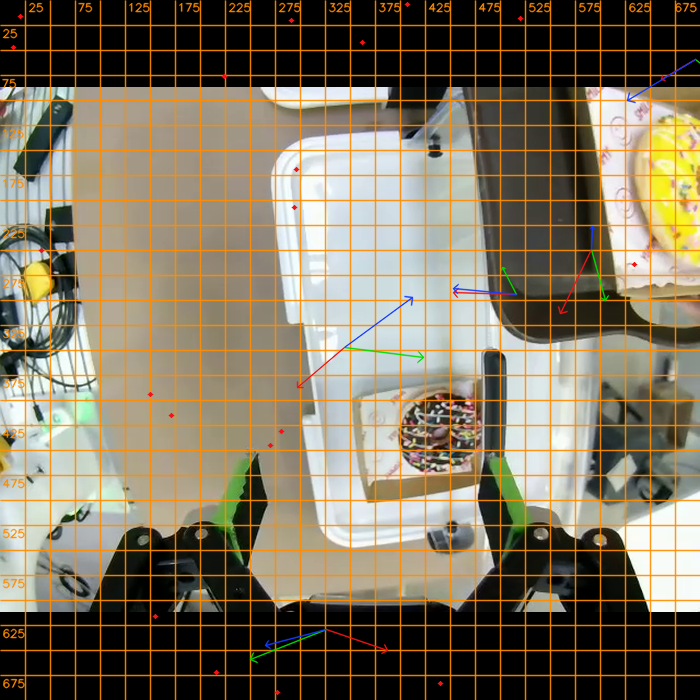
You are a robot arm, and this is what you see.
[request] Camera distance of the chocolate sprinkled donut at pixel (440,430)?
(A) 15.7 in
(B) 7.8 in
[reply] A
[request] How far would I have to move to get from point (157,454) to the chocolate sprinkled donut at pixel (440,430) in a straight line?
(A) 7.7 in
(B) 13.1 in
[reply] B
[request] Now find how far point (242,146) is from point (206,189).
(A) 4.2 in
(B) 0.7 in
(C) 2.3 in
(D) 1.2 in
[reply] C
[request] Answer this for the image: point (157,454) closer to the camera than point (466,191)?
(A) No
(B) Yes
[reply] A
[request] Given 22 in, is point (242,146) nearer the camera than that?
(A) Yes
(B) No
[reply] A
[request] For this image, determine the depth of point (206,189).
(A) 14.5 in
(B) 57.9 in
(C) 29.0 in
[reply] A
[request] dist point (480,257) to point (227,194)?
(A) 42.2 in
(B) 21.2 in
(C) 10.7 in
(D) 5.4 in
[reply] C
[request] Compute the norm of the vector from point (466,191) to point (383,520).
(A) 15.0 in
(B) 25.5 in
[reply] A
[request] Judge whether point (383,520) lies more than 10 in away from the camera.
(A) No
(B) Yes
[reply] B
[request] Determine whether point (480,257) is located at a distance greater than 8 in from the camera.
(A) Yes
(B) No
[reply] A
